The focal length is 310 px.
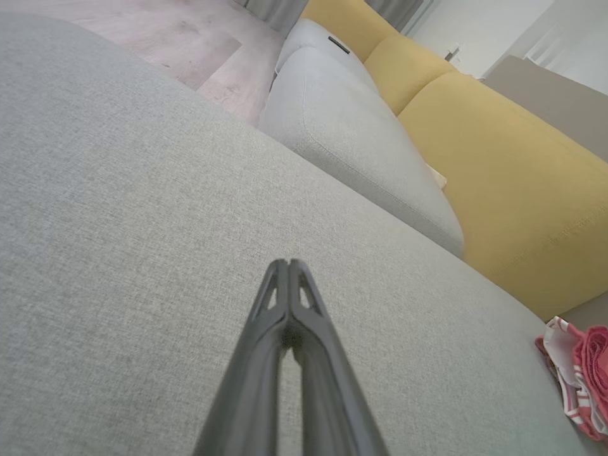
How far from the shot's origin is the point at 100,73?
0.278 meters

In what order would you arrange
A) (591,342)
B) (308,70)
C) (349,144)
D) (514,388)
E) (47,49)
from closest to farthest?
(47,49)
(514,388)
(591,342)
(349,144)
(308,70)

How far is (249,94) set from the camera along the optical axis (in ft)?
5.151

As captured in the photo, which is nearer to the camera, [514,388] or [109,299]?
[109,299]

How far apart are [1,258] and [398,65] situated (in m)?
2.174

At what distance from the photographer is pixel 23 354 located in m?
0.115

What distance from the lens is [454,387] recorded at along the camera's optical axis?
0.266 metres

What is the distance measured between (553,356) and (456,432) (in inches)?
11.78

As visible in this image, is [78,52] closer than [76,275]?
No

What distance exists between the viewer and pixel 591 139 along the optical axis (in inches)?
42.28

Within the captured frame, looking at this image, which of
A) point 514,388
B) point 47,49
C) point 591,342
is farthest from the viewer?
point 591,342

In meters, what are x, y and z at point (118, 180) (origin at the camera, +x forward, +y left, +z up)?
(0.200, 0.124, 0.032)

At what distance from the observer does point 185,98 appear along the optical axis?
350 mm

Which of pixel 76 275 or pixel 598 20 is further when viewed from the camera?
pixel 598 20

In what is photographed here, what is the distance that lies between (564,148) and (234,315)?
0.995m

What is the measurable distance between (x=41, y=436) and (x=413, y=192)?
76.3cm

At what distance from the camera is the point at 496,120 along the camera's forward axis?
3.448 feet

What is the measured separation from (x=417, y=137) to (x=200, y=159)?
1.303 meters

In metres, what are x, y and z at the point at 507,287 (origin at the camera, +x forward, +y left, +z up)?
(0.797, -0.516, -0.152)

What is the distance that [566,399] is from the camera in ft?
1.263

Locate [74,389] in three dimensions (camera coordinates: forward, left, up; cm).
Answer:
(11.8, 9.6, -6.8)

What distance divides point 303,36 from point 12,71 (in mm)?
1801

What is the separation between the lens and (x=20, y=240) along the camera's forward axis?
0.462ft
